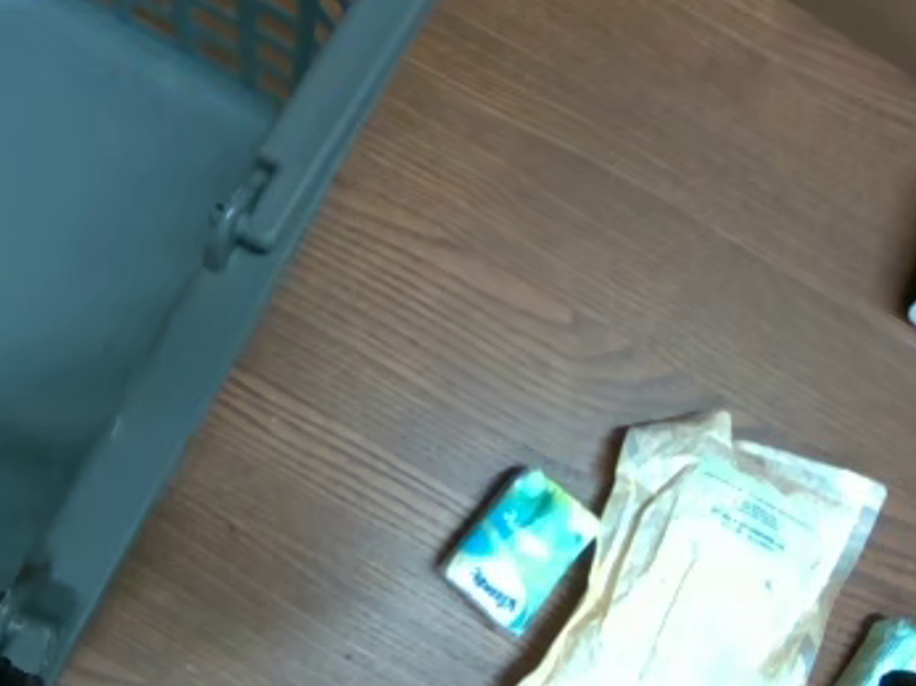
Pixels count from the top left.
Can the hand, opened 0.08 metres, get around the small teal packet at (531, 534)? Return a boolean. -> True
Length of the small teal packet at (531, 534)? (Unit: m) -> 0.073
distance from camera to the small teal packet at (531, 534)? (Unit: m) -> 0.440
